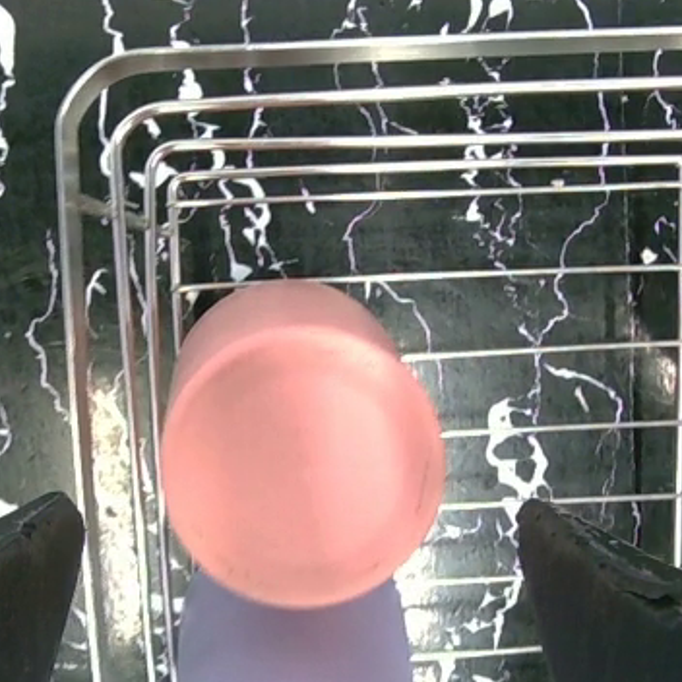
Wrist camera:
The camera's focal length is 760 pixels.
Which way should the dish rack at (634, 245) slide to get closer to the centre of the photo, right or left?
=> left
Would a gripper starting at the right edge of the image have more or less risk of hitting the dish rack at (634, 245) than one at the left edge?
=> more
